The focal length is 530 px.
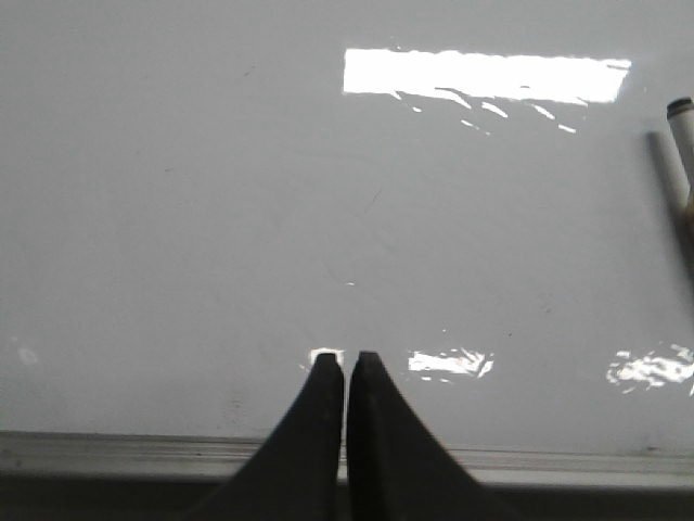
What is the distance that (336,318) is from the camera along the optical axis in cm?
27.2

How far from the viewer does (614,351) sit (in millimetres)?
286

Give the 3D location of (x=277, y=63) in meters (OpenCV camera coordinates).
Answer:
(-0.040, -0.099, 0.305)

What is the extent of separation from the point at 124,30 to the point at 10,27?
59mm

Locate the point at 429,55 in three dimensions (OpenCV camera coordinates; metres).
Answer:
(0.049, -0.109, 0.320)

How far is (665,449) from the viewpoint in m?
0.276

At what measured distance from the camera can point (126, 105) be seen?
29.0 centimetres

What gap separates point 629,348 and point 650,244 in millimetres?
62

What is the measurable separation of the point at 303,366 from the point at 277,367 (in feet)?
0.042

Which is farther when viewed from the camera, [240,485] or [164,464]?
[164,464]

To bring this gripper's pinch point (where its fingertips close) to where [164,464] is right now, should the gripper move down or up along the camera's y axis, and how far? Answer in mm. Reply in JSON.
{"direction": "down", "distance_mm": 68}

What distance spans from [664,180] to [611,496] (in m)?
0.180

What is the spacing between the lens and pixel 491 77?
1.059 feet

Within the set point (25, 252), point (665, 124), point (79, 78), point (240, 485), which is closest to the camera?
point (240, 485)

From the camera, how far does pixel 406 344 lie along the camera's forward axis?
27.3 cm

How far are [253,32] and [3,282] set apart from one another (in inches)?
7.25

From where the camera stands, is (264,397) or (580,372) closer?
(264,397)

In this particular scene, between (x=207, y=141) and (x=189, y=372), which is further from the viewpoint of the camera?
(x=207, y=141)

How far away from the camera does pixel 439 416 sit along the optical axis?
26.5 cm

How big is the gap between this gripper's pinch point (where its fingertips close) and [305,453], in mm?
41

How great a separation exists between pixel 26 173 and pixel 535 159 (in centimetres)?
27.5

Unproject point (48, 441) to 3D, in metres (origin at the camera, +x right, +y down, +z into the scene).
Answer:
(-0.133, 0.090, 0.239)

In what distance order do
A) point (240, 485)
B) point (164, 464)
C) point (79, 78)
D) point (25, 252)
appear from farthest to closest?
point (79, 78) → point (25, 252) → point (164, 464) → point (240, 485)

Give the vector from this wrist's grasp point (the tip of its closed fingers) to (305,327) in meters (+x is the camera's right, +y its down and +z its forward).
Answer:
(-0.021, 0.011, 0.153)

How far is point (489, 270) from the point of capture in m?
0.290

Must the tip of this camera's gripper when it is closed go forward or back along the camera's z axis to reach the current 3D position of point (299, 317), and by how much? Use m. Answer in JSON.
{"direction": "forward", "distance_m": 0.154}

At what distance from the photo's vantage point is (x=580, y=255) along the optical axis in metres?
0.299
